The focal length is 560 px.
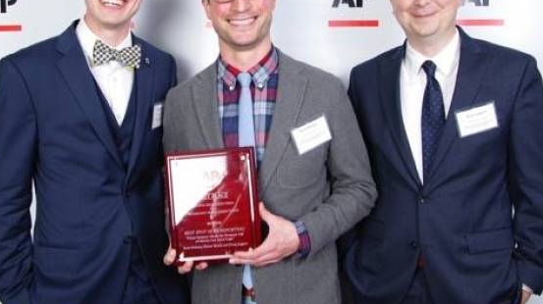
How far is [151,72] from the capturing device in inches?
68.2

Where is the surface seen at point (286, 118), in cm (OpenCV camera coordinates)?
(4, -9, 152)

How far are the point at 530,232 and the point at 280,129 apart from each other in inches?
30.9

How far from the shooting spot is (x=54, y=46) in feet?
5.22

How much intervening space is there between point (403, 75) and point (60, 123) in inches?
40.4

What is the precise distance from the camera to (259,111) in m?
1.57

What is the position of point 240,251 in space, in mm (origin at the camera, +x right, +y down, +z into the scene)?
(-81, 254, 1446)

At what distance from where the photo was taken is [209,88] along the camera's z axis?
1.60 m

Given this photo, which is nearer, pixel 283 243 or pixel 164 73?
pixel 283 243

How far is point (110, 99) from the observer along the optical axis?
1.64 m

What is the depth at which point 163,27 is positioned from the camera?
7.17 ft

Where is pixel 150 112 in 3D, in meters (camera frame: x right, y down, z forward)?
(-0.37, -0.12, 1.69)

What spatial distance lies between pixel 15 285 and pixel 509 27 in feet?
6.30

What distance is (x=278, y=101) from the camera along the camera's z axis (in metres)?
1.54

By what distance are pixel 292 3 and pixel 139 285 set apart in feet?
3.89

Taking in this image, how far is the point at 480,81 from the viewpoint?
1615mm

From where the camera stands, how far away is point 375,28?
2177 millimetres

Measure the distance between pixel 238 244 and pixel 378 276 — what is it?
499 millimetres

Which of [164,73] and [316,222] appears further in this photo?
[164,73]

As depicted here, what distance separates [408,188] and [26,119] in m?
1.09
